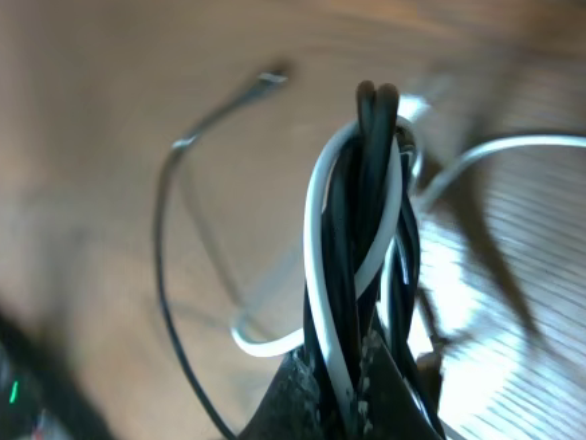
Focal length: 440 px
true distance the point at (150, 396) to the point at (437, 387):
9.8 inches
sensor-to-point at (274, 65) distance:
8.3 inches
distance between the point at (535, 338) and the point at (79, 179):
13.2 inches
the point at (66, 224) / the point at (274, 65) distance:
10.4 inches
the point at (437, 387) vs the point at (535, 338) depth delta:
1.2 inches
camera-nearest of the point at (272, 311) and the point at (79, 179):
the point at (272, 311)
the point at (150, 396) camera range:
13.8 inches
